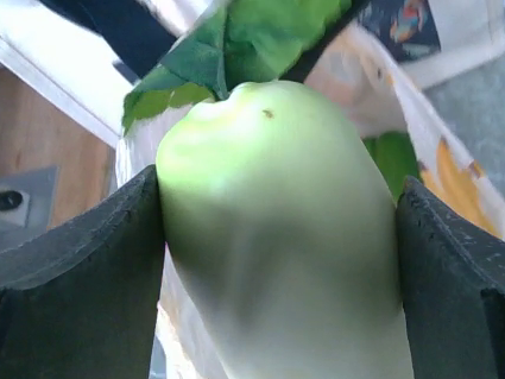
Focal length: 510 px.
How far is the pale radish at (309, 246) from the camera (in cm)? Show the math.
Real size ≈ 5.6 cm
Edge pixels: (174, 262), (394, 237)
Size in the image = sqrt((394 - 174)^2 + (262 - 237)^2) = 221 px
Depth = focal length * real size / size in the image = 510 * 5.6 / 221 = 12.9 cm
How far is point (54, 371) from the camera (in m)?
0.072
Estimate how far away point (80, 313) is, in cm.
8.0
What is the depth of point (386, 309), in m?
0.129
